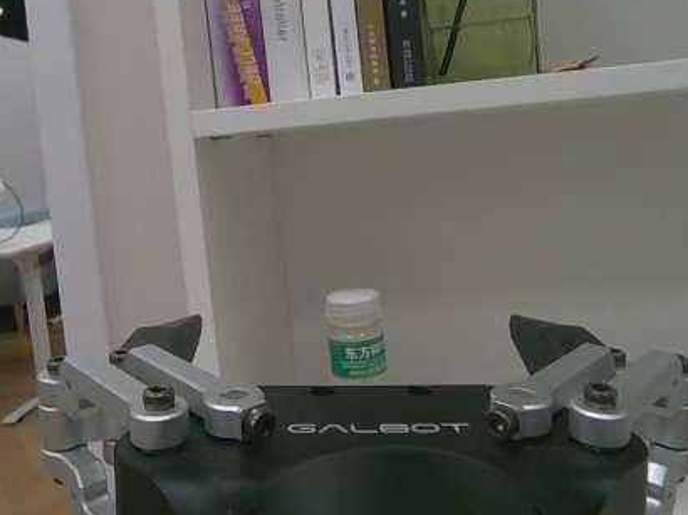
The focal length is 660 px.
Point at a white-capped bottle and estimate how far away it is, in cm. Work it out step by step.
Position in the image: (354, 334)
Opposite edges: (327, 336), (384, 332)
Apparent size = sqrt((384 - 327)^2 + (336 - 332)^2) = 57 px
True size ≈ 4.1 cm
Depth = focal length * true size / apparent size = 660 * 4.1 / 57 = 47.5 cm
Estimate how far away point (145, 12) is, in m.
0.710
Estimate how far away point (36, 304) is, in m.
2.902
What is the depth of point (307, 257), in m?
0.693
